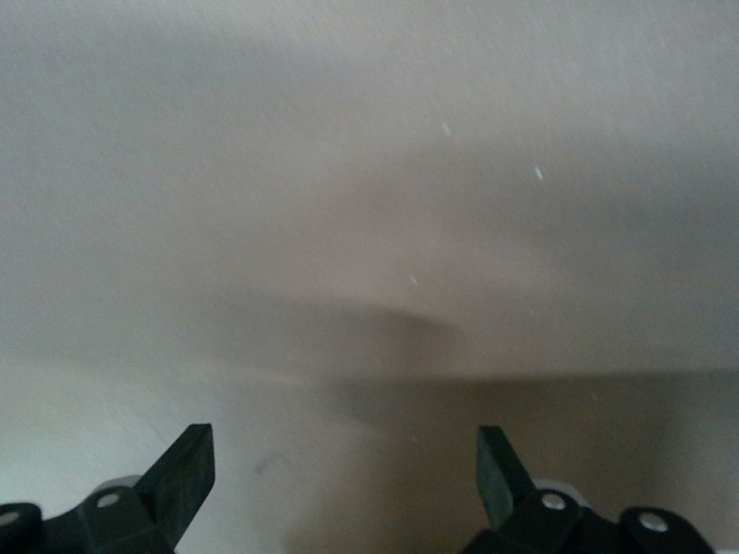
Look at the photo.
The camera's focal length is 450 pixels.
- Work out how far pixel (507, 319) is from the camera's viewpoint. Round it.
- Its depth is about 18 centimetres.
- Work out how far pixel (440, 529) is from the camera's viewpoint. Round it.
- Its depth is about 24 centimetres.
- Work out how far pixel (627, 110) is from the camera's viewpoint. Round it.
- Its depth is about 14 centimetres.
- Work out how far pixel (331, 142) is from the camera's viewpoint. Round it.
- Its depth is about 16 centimetres.
